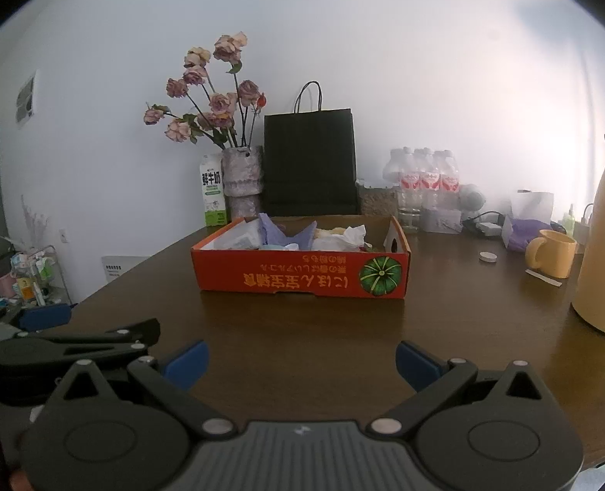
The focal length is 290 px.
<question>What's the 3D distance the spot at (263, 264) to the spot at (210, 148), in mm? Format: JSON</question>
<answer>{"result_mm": 697}</answer>
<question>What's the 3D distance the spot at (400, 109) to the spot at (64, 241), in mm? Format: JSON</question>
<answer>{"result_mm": 1843}</answer>
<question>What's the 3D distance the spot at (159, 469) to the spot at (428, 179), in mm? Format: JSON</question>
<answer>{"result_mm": 859}</answer>
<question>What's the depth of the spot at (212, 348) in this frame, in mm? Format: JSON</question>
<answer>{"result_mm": 314}</answer>
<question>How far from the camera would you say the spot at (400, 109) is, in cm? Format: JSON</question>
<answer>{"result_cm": 76.2}</answer>
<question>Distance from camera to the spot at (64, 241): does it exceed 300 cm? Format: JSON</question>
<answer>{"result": false}</answer>
